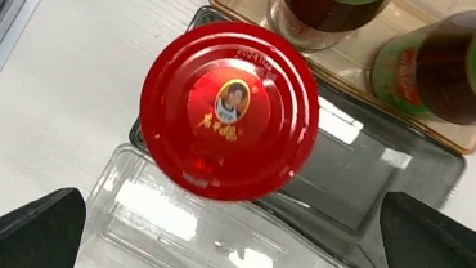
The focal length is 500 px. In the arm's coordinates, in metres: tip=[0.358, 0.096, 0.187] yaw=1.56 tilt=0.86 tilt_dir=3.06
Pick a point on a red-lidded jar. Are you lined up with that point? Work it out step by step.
Red-lidded jar: at (228, 111)
Going straight down, the gripper lands at: (228, 186)
Error right in the image ≈ 0.001 m
Error up in the image ≈ 0.027 m
Image right, in the arm's axes = (cos(yaw), sin(yaw)) = (cos(1.56), sin(1.56)) = (0.011, 1.000)
Image up, in the arm's axes = (-sin(yaw), cos(yaw)) = (-1.000, 0.011)
Move = error right * image right + error up * image up = 0.001 * (0.011, 1.000) + 0.027 * (-1.000, 0.011) = (-0.027, 0.001) m
Target = tip + move = (0.358, 0.096) + (-0.027, 0.001) = (0.331, 0.097) m
Distance to move = sqrt((-0.027)^2 + 0.001^2) = 0.027 m
Lined up (within 0.02 m)? 0.027 >= 0.02, so no
